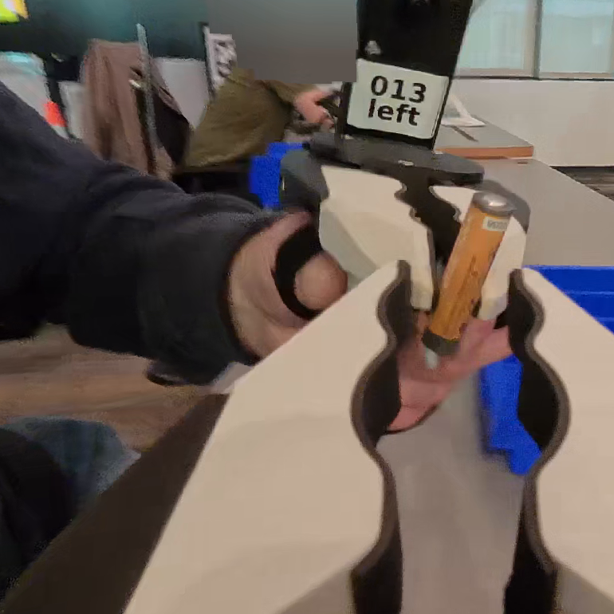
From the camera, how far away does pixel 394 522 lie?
0.08 metres

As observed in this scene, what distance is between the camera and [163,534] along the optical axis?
0.255ft

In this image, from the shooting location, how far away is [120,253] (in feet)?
1.38

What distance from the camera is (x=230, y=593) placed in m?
0.07

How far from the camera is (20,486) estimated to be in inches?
18.17

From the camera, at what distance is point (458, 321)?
158mm

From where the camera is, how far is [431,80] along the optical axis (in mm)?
270

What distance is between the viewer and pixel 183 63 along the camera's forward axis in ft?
12.15
